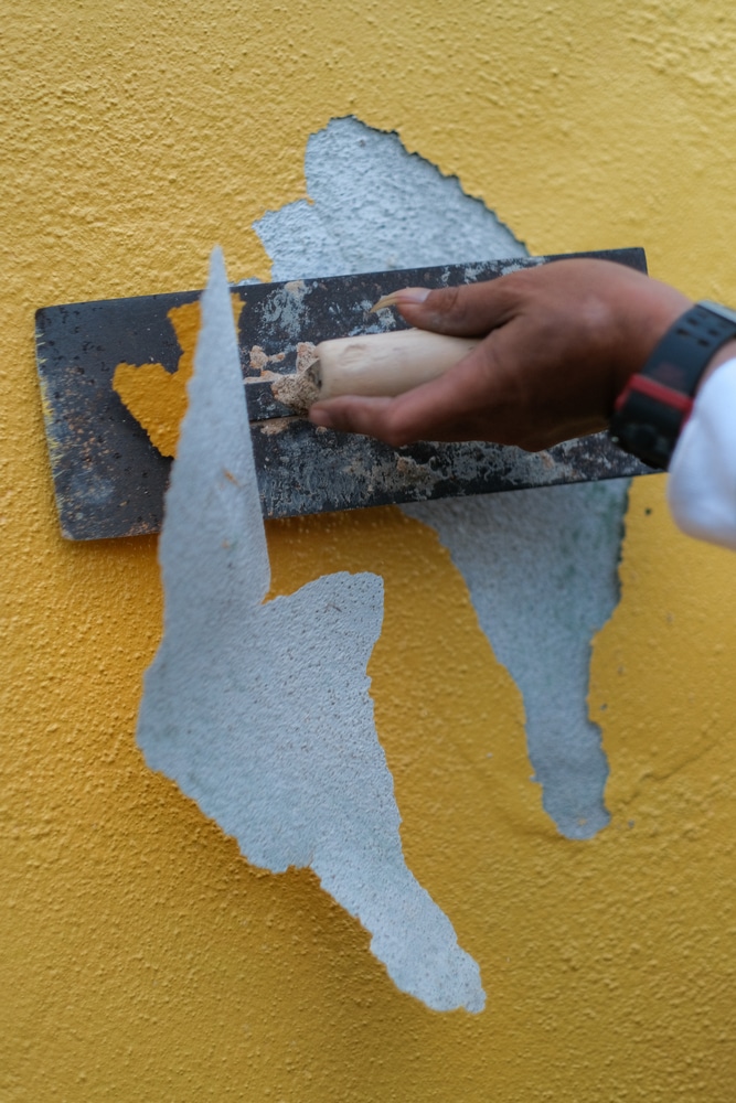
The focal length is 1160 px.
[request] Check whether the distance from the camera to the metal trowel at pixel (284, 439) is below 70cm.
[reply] yes
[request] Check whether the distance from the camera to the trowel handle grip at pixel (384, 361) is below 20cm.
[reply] no
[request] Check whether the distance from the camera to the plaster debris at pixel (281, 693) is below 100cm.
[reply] yes
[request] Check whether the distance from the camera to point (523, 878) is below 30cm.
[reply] no
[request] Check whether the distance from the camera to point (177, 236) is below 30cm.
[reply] no
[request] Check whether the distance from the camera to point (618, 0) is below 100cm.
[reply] yes
